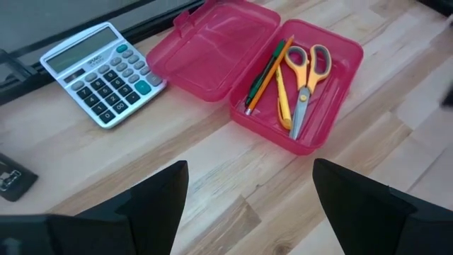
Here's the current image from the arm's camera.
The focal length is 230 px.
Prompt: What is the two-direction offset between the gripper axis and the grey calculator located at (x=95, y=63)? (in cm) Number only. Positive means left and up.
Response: (21.3, 3.2)

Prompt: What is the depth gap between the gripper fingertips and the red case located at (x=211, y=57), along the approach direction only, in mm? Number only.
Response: 297

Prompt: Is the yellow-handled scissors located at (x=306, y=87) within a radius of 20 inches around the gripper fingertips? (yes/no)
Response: yes

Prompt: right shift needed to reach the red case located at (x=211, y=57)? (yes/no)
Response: no

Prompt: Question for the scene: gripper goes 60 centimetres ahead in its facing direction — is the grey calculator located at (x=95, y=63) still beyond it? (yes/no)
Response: no

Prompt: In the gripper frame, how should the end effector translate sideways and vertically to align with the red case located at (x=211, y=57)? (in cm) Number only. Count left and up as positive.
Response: (4.0, 3.9)

